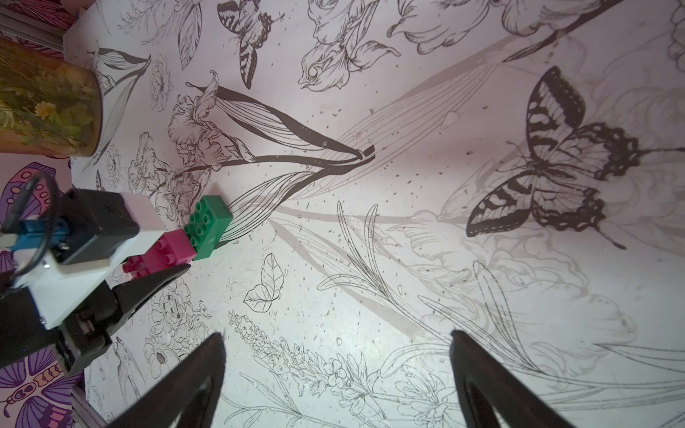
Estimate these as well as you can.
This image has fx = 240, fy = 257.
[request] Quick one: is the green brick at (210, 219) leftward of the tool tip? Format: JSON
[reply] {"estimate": true}
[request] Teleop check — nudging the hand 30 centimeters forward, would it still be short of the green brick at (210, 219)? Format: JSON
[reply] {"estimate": false}
